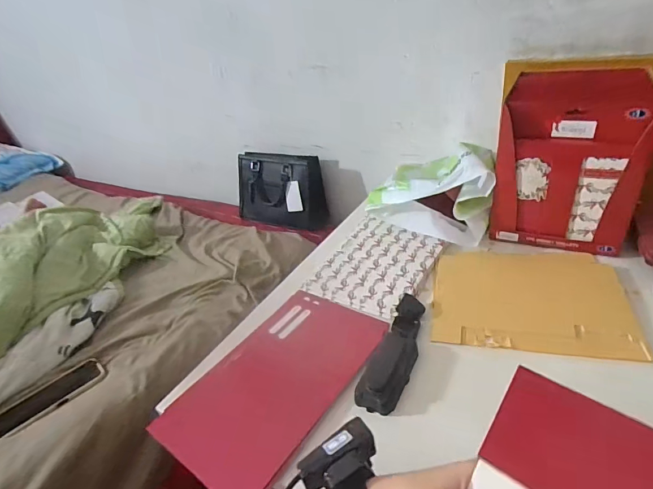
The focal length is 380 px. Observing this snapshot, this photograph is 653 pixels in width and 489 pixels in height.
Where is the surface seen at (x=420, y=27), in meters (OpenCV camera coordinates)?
(0.206, -0.468, 0.819)

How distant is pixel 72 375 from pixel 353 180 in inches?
30.45

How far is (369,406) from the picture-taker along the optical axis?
0.446 meters

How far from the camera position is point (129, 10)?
1.266 meters

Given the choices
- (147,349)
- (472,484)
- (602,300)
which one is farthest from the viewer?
(147,349)

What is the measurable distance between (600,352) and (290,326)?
1.358 feet

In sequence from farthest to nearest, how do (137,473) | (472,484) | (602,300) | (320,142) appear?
(320,142)
(137,473)
(602,300)
(472,484)

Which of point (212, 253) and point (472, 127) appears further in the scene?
point (212, 253)

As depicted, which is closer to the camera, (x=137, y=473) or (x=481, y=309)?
(x=481, y=309)

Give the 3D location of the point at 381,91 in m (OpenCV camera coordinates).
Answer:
(0.138, -0.374, 0.932)

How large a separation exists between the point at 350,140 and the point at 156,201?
2.376 feet

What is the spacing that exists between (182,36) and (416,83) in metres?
1.011

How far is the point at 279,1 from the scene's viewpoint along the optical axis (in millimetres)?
937

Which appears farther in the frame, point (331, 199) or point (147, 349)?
point (331, 199)

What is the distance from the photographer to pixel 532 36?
706 mm

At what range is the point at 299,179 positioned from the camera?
106.4 centimetres

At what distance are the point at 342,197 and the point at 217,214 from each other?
1.383ft

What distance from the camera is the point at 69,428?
61.9cm

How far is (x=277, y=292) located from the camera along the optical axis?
65.8 cm

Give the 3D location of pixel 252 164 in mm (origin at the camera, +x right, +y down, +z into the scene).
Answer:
(-211, -235, 1136)

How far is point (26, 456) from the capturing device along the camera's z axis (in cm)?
59.0

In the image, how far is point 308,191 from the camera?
106.6cm

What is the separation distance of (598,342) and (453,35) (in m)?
0.649
